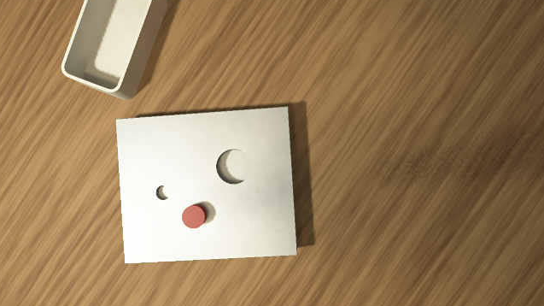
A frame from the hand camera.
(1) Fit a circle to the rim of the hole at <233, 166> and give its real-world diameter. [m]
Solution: 0.028
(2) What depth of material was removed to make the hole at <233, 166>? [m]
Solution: 0.013
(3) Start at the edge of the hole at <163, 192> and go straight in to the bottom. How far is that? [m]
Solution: 0.008
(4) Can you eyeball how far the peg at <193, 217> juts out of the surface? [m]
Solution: 0.013
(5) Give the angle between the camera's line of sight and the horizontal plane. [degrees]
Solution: 87
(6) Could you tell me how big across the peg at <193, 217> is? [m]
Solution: 0.018
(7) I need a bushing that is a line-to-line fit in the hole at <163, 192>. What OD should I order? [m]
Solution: 0.012
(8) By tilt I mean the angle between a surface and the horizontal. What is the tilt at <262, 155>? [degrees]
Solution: 0
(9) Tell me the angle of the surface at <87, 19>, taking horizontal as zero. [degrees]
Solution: 90
